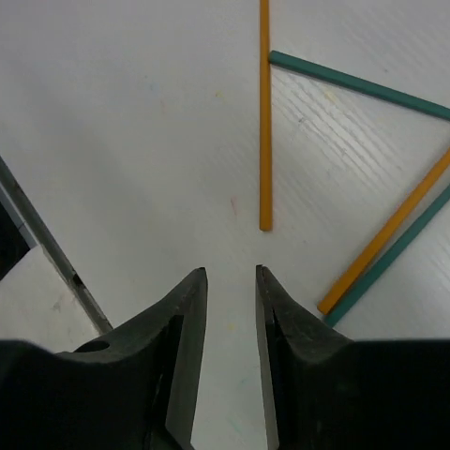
Question: Project the fingertip-to-orange stick seen at (264, 112) vector onto the approach axis: how long is it? [inches] Digits only.
Answer: 4.6

Question: Figure out whether the orange stick seen at (264, 112) lies left or right of the hand.
Answer: right

